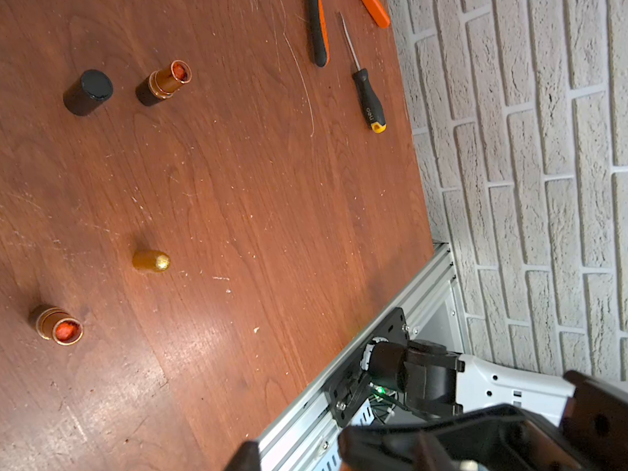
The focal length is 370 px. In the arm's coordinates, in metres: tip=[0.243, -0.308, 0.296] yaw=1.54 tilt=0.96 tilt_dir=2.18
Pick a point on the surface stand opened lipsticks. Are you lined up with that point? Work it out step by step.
Surface stand opened lipsticks: at (55, 324)
Spot straight below the gripper: (78, 332)
Offset right in the picture ≈ -0.011 m
Offset up in the picture ≈ 0.006 m
Picture right, in the arm's axes = (cos(yaw), sin(yaw)) = (cos(1.54), sin(1.54)) = (0.031, 1.000)
Picture up, in the arm's axes = (-sin(yaw), cos(yaw)) = (-1.000, 0.031)
Move = offset right * picture right + offset up * picture up = -0.011 * (0.031, 1.000) + 0.006 * (-1.000, 0.031) = (-0.006, -0.011) m
Goal = tip + move = (0.243, -0.308) + (-0.006, -0.011) = (0.237, -0.319) m
Length of the move = sqrt((-0.006)^2 + (-0.011)^2) = 0.013 m
Lined up (within 0.02 m)? 0.013 < 0.02, so yes
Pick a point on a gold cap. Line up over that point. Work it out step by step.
Gold cap: at (152, 261)
Spot straight below the gripper: (78, 332)
Offset right in the picture ≈ 0.058 m
Offset up in the picture ≈ 0.044 m
Picture right, in the arm's axes = (cos(yaw), sin(yaw)) = (cos(1.54), sin(1.54)) = (0.031, 1.000)
Picture up, in the arm's axes = (-sin(yaw), cos(yaw)) = (-1.000, 0.031)
Move = offset right * picture right + offset up * picture up = 0.058 * (0.031, 1.000) + 0.044 * (-1.000, 0.031) = (-0.042, 0.059) m
Goal = tip + move = (0.243, -0.308) + (-0.042, 0.059) = (0.201, -0.249) m
Length of the move = sqrt((-0.042)^2 + 0.059^2) = 0.072 m
Lined up already (within 0.02 m)? 0.072 >= 0.02, so no
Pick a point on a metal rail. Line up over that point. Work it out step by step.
Metal rail: at (296, 467)
Spot straight below the gripper: (78, 332)
Offset right in the picture ≈ 0.243 m
Offset up in the picture ≈ -0.197 m
Picture right, in the arm's axes = (cos(yaw), sin(yaw)) = (cos(1.54), sin(1.54)) = (0.031, 1.000)
Picture up, in the arm's axes = (-sin(yaw), cos(yaw)) = (-1.000, 0.031)
Move = offset right * picture right + offset up * picture up = 0.243 * (0.031, 1.000) + (-0.197) * (-1.000, 0.031) = (0.205, 0.237) m
Goal = tip + move = (0.243, -0.308) + (0.205, 0.237) = (0.448, -0.071) m
Length of the move = sqrt(0.205^2 + 0.237^2) = 0.313 m
Lined up already (within 0.02 m)? 0.313 >= 0.02, so no
